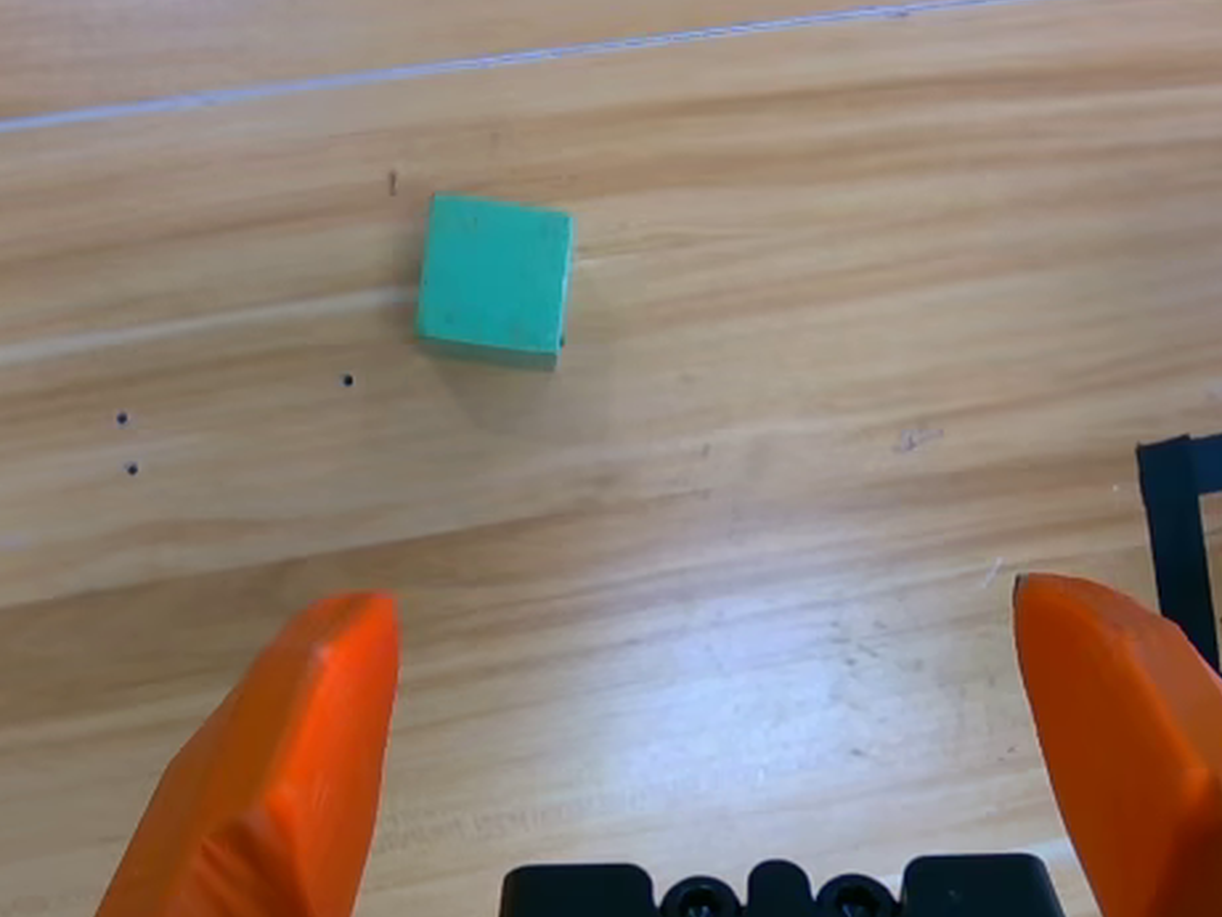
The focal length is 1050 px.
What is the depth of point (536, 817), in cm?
34.1
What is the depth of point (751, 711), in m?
0.347
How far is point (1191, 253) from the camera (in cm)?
35.4
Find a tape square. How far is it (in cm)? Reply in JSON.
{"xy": [1196, 483], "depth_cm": 35.9}
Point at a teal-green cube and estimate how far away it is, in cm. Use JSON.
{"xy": [497, 276], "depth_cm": 29.0}
